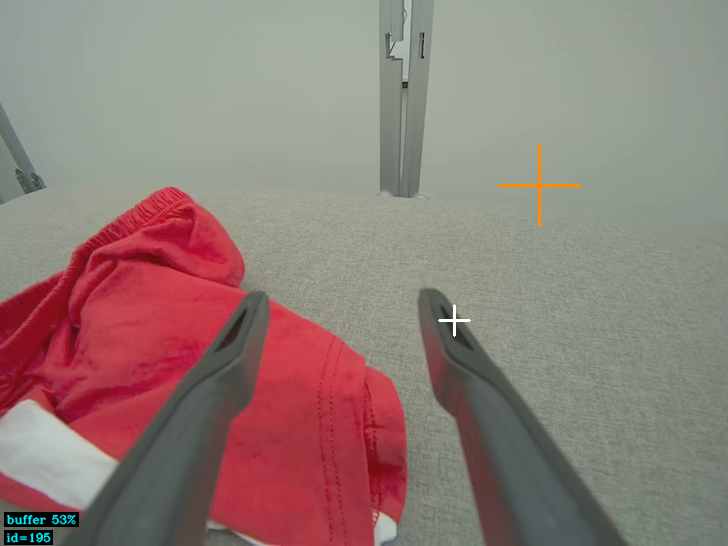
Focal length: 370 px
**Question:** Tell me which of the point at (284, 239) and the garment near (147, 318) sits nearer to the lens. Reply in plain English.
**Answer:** Of the point at (284, 239) and the garment near (147, 318), the lower depth value goes to the garment near (147, 318).

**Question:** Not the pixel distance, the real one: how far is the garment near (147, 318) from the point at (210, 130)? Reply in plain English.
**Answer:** The estimated distance from the point at (210, 130) to the garment near (147, 318) is 68 cm.

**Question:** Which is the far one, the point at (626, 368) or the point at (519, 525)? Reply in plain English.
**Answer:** Between the point at (626, 368) and the point at (519, 525), the one lying at greater depth is the point at (626, 368).

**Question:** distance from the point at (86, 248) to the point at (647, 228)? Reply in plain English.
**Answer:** The vector from the point at (86, 248) to the point at (647, 228) has a length of 46 cm.

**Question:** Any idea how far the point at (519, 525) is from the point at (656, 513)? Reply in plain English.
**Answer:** In the real scene, the point at (519, 525) and the point at (656, 513) are separated by 16 cm, point to point.

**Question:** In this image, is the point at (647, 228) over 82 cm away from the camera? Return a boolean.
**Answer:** False

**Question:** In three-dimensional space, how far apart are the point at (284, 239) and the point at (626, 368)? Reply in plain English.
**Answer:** As the crow flies, the point at (284, 239) to the point at (626, 368) is 26 cm.

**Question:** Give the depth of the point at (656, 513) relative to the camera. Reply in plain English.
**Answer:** Relative to the camera, the point at (656, 513) sits at a depth of 17 cm.

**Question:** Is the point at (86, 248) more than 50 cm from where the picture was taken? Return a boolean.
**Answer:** False

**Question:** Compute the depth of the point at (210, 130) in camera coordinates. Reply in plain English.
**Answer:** Seen from the camera, the point at (210, 130) lies at a depth of 75 cm.

